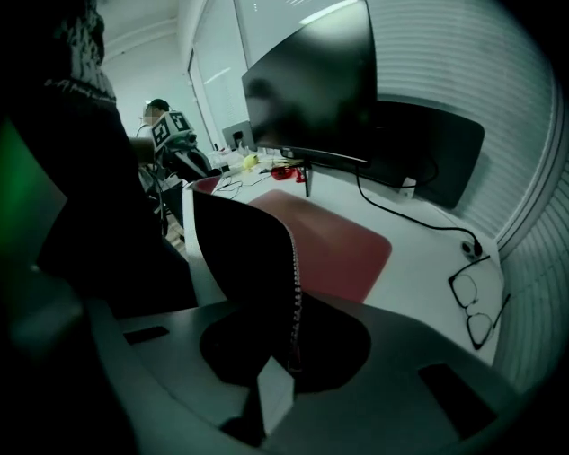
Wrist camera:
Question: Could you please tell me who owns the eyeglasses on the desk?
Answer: The photo can't tell me that.

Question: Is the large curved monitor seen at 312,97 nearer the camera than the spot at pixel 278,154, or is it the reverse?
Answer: the large curved monitor seen at 312,97

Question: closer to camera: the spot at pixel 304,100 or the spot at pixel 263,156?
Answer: the spot at pixel 304,100

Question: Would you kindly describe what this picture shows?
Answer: A wide-angle view from a gripper shows a white desk with a dark monitor, a reddish mat, cables and a pair of eyeglasses, with people standing at the left.

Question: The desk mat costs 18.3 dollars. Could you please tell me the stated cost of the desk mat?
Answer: 18.3 dollars

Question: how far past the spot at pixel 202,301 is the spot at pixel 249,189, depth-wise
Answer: 0.284 m

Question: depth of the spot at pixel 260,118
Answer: 0.485 m

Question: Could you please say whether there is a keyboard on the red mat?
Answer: No, none is visible there.

